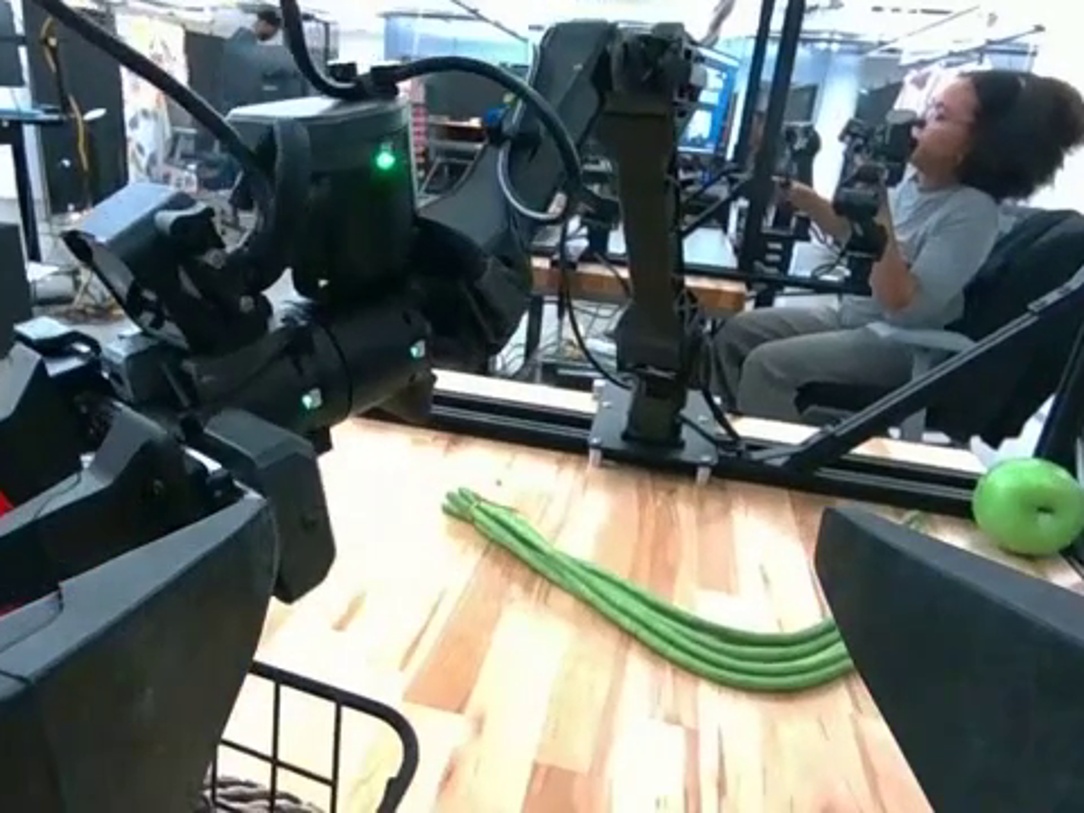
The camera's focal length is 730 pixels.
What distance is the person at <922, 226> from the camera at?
approximately 167.9 cm
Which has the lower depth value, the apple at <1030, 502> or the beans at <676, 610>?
the beans
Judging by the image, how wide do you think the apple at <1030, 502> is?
approximately 8.7 cm
